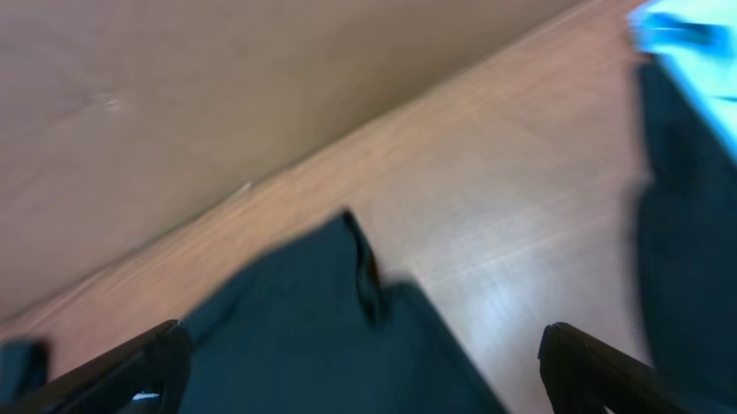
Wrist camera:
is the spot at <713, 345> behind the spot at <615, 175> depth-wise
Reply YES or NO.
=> NO.
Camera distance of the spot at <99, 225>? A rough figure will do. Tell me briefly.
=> It's about 0.35 m away.
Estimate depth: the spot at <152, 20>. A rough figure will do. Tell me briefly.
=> I'd estimate 0.21 m.
